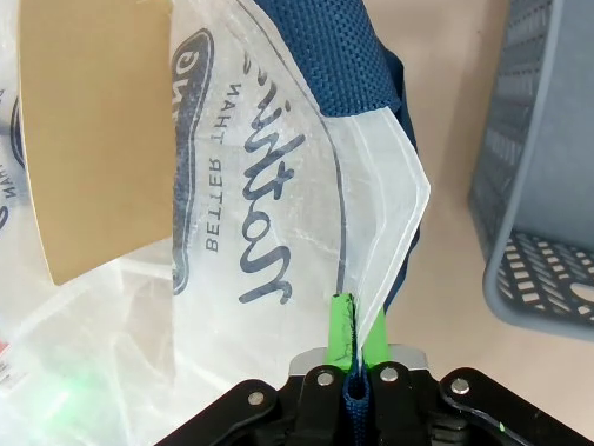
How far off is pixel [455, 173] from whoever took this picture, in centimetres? approx. 29.4 centimetres
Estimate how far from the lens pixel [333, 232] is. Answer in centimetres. approx. 13.1 centimetres
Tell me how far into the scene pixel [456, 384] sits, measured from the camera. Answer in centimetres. approx. 9.5 centimetres
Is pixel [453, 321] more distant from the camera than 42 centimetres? no
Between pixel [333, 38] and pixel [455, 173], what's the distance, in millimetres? approx. 210 millimetres
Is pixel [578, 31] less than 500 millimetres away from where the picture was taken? yes
